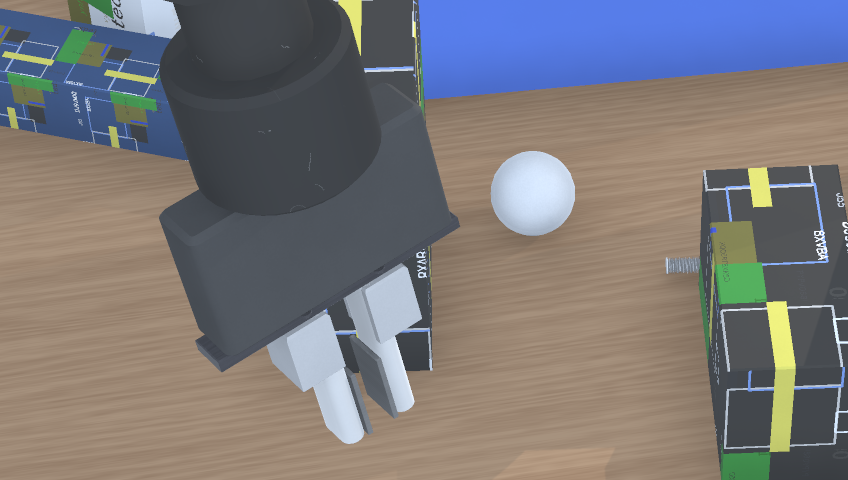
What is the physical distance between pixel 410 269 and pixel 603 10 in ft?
0.690

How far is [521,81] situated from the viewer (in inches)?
54.34

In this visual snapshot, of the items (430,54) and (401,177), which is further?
(430,54)

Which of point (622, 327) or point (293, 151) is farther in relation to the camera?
point (622, 327)

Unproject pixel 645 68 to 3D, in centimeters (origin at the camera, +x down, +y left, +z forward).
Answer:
(-8.5, -11.0, 138.1)

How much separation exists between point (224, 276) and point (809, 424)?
29.0 cm

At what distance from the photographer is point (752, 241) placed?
120.0 cm

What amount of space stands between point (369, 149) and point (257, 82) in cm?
5.6

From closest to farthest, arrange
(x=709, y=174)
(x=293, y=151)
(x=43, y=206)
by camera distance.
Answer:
1. (x=293, y=151)
2. (x=709, y=174)
3. (x=43, y=206)

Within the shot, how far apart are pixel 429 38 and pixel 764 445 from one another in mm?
290

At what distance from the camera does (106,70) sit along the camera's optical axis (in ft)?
4.436

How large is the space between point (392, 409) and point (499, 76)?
12.30 inches

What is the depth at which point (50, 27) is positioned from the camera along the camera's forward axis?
1.376 meters

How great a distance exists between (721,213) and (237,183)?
29.3 cm

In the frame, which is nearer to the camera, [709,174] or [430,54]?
[709,174]

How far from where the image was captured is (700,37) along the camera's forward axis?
1369mm

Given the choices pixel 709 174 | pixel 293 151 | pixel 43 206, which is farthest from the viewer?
pixel 43 206

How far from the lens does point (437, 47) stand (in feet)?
4.460

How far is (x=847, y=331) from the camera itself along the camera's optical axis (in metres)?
1.162

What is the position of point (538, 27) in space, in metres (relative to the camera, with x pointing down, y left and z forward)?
(-0.104, -0.056, 1.356)

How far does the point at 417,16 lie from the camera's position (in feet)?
3.983

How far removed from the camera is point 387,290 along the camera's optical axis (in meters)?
1.073

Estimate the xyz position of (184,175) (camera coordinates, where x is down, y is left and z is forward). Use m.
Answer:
(-0.031, 0.117, 1.354)
